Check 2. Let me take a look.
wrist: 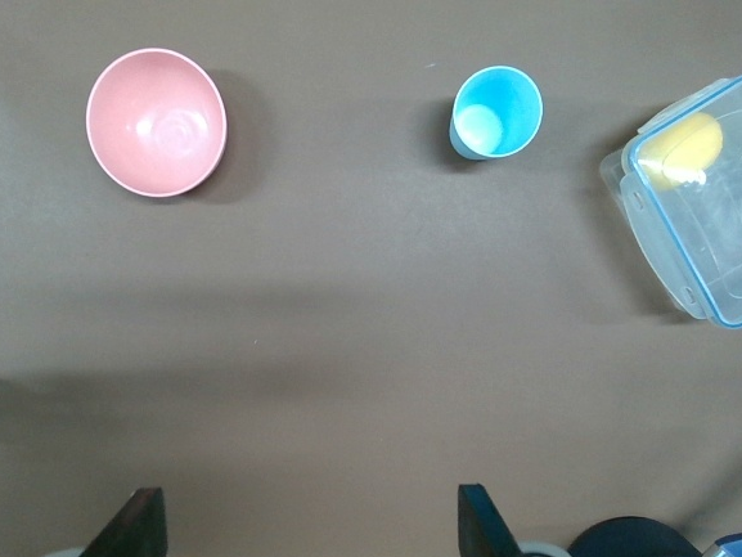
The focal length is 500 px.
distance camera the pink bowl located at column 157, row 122 19.7 inches
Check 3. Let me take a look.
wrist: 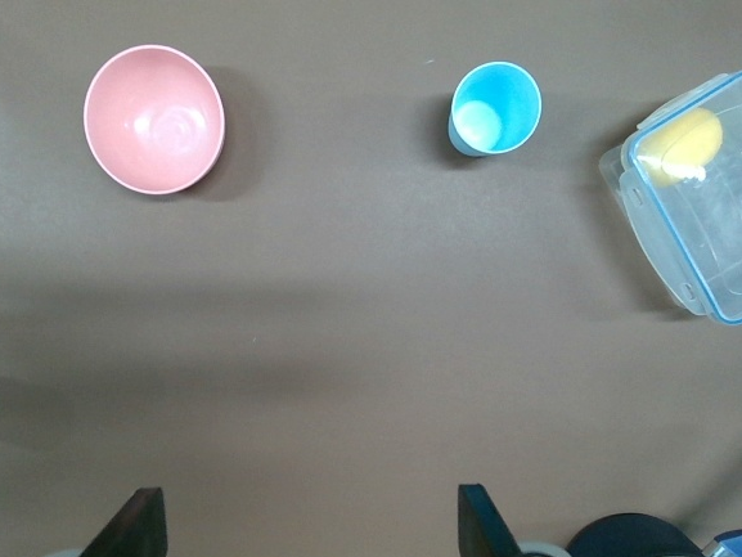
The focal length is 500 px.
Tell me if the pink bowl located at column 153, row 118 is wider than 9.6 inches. no
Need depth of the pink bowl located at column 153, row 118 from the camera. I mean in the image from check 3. 19.6 inches
